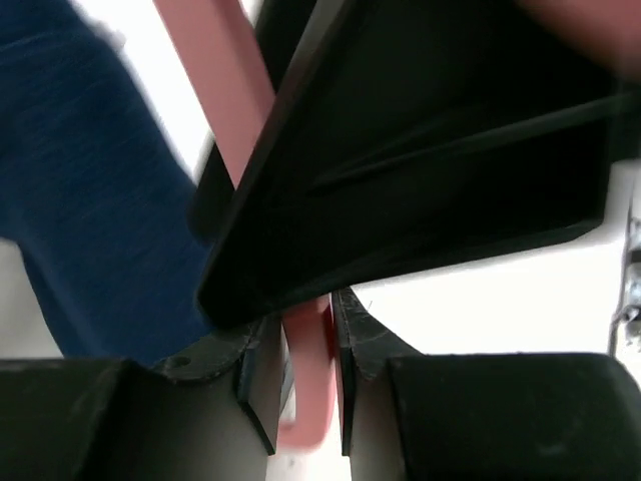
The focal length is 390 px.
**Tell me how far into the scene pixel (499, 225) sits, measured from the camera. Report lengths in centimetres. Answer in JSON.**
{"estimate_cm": 7.2}

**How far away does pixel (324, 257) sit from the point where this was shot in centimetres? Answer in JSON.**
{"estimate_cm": 7.3}

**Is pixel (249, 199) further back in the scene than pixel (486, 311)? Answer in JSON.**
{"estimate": false}

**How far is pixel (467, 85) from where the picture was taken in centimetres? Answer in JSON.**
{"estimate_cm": 6.2}

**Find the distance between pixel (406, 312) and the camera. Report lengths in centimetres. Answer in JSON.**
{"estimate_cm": 49.1}

